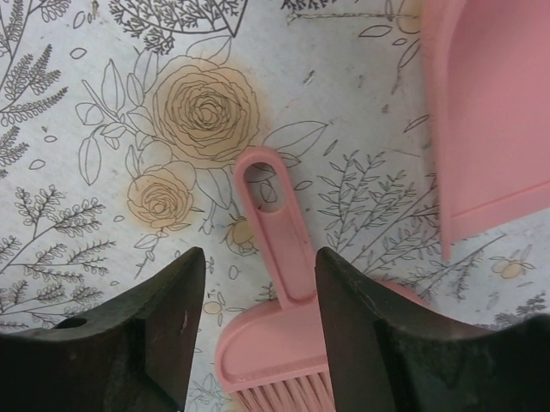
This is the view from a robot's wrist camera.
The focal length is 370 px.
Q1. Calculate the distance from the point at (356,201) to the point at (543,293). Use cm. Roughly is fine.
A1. Roughly 12 centimeters.

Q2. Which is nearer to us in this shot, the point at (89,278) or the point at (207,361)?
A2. The point at (89,278).

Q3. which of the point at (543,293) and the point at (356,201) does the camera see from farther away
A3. The point at (543,293).

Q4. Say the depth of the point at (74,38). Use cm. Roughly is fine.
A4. Roughly 12 centimeters.

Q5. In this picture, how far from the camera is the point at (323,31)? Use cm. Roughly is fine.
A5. Roughly 12 centimeters.

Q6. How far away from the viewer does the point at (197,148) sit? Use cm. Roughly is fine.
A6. Roughly 14 centimeters.

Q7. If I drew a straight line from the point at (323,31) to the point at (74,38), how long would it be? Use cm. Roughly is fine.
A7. Roughly 8 centimeters.

